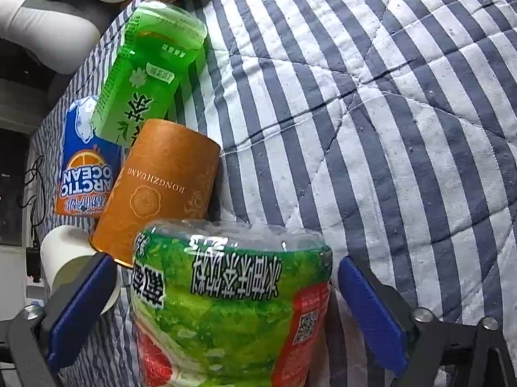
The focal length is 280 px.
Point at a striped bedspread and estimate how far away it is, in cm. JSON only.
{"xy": [387, 87], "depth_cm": 12.2}
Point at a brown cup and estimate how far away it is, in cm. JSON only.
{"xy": [166, 178], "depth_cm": 15.0}
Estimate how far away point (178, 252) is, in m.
0.09
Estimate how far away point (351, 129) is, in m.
0.13
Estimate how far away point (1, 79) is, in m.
0.59
